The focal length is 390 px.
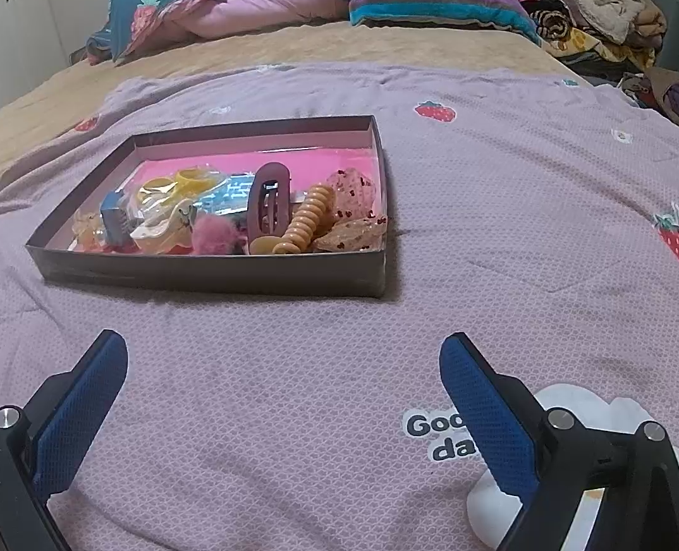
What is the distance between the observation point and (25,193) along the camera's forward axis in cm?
39.4

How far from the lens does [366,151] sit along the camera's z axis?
408 millimetres

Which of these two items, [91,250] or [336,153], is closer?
[91,250]

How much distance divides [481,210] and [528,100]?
326 mm

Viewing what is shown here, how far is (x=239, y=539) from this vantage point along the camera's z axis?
149 millimetres

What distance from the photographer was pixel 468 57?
0.722 m

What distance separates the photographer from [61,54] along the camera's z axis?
6.475ft

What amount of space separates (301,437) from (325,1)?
1375 millimetres

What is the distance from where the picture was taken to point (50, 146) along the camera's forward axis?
0.449 m

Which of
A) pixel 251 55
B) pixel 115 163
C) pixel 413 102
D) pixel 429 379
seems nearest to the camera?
pixel 429 379

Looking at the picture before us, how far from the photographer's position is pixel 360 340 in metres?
0.234

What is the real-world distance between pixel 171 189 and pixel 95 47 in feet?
4.990

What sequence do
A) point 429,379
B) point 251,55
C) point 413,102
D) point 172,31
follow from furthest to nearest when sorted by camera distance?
1. point 172,31
2. point 251,55
3. point 413,102
4. point 429,379

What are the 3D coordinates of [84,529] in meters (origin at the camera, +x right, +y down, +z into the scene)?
(-0.128, 0.145, 0.142)

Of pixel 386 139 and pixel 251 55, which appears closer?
pixel 386 139

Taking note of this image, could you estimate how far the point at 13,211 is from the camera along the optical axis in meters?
0.378

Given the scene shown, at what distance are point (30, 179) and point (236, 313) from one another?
0.412 metres

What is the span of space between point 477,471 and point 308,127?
0.369 meters

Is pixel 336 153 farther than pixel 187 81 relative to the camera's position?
No

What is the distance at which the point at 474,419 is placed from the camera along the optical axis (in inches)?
3.70

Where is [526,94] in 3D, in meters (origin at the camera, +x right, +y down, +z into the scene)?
(0.314, -0.276, 0.525)

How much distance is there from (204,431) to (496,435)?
16.1 cm

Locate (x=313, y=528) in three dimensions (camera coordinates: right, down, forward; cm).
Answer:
(-0.7, 11.9, 15.4)
